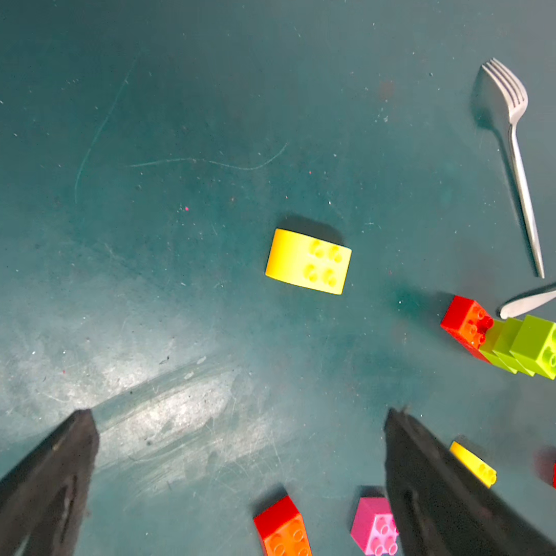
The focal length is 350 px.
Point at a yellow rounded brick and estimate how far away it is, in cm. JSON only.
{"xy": [308, 260], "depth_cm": 23.3}
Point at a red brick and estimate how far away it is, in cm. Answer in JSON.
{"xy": [466, 322], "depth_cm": 30.4}
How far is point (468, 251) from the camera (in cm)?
32.6
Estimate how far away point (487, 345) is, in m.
0.30
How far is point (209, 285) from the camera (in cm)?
22.7
